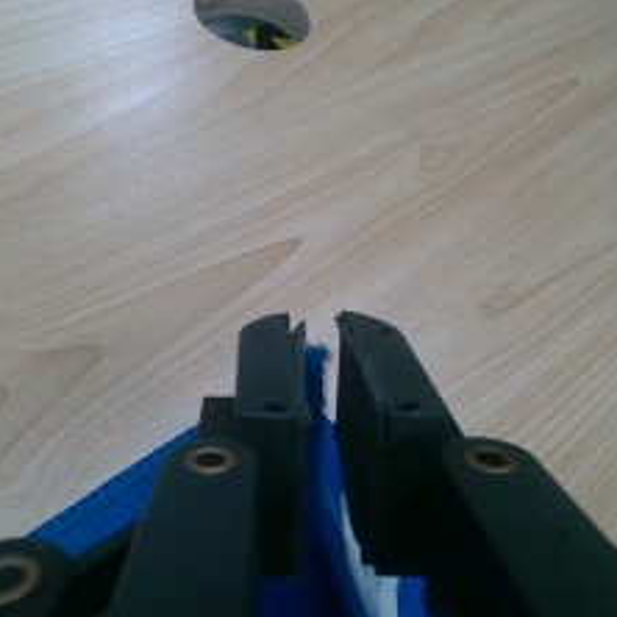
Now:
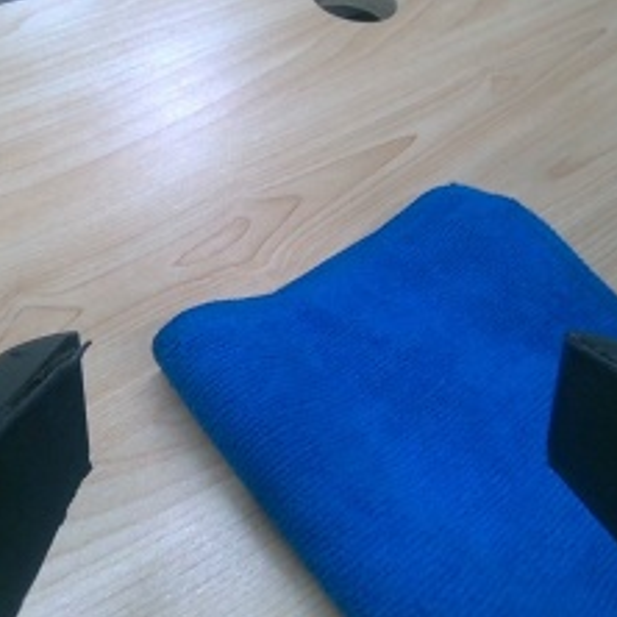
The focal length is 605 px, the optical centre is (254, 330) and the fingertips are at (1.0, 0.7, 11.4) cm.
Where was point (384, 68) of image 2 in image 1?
[276, 123]
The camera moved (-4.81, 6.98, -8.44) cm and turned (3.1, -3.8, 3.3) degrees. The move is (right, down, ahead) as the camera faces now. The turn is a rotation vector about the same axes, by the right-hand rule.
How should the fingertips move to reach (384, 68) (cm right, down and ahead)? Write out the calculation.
Match in image 1: (276, 123)
Lens distortion: small
With the camera's turn undone = (276, 123) rotated by (-3.1, 3.8, -3.3) degrees = (305, 156)
Parallax in y = 156 - 68 = 88 px
Pixels from centre = 156 - 330 = -174 px
Depth = (focal length * move down - pixels from centre * move ahead) / parallax = (605 * 6.98 - (-174) * (-8.44)) / 88 = (4222.9 - 1468.56) / 88 = 2754.34 / 88 = 31.3 cm
Right of the camera = (x - centre x) * depth / focal length = (384 - 254) * 31.3 / 605 = 6.7 cm
Down from the camera = (y - centre y) * depth / focal length = (68 - 330) * 31.3 / 605 = -13.6 cm
Offset = (right, down, depth) - fingertips = (6.7, -13.6, 31.3) - (1.0, 0.7, 11.4) = (5.7, -14.3, 19.9) cm
Between the fingers? no
